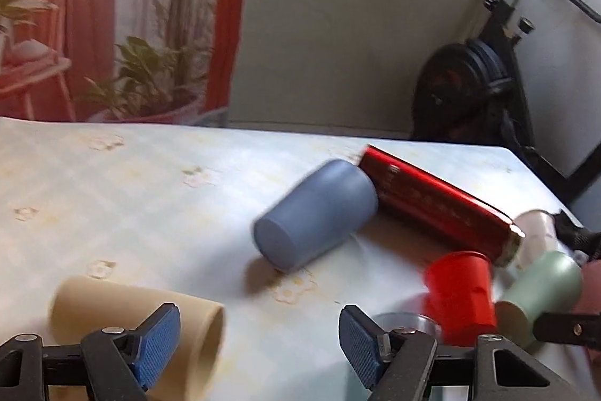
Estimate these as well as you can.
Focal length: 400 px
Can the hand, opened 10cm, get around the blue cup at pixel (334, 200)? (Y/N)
Y
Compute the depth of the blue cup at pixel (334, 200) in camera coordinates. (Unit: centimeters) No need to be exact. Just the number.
33
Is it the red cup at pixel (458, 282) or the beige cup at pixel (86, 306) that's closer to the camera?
beige cup
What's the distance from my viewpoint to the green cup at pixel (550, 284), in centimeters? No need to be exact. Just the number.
29
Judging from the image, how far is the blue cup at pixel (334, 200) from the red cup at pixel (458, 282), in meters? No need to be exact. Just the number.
0.13
